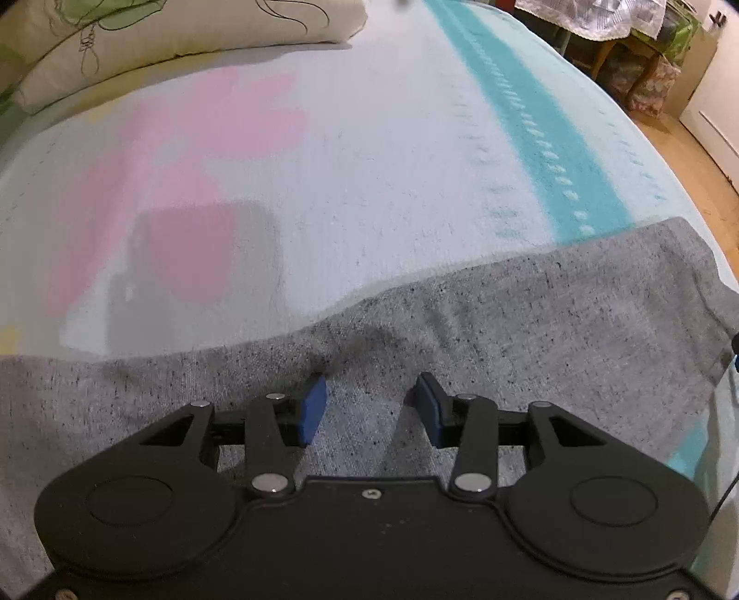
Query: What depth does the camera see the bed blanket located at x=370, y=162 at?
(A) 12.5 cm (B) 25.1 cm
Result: B
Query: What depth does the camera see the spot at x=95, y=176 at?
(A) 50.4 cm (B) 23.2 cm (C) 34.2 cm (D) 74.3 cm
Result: B
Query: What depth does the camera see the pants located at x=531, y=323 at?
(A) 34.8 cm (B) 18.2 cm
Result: B
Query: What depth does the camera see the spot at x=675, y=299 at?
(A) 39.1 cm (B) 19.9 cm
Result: B
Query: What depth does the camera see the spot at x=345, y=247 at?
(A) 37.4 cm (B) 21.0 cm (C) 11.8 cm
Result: B
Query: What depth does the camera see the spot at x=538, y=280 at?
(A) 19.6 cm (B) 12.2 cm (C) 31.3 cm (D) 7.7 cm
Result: A
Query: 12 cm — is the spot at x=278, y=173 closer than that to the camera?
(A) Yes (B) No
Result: B
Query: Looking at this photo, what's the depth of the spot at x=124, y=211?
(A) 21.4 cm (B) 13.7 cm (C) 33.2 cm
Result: A
